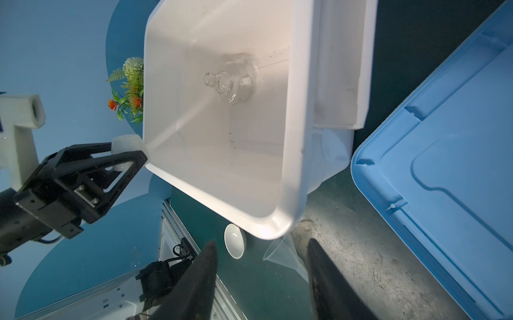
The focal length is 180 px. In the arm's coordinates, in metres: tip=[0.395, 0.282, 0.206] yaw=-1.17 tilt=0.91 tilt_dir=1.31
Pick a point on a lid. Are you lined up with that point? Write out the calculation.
Lid: pixel (431, 168)
Where the gripper would land, going straight down: (280, 237)
Gap right in the picture ~ 0.065 m
Gap up in the picture ~ 0.033 m
Picture right, in the arm's axes = (cos(yaw), sin(yaw)) = (cos(-1.17), sin(-1.17)) = (0.390, -0.921)
Picture up, in the arm's axes = (-sin(yaw), cos(yaw)) = (0.921, 0.390)
Move = gap right * picture right + gap up * picture up = 0.065 * (0.390, -0.921) + 0.033 * (0.921, 0.390) = (0.056, -0.047) m
Goal = tip + move = (0.395, 0.282) + (0.056, -0.047) = (0.451, 0.235) m
Distance to move = sqrt(0.056**2 + (-0.047)**2) = 0.073 m
Lined up (within 0.02 m)? 0.073 >= 0.02, so no
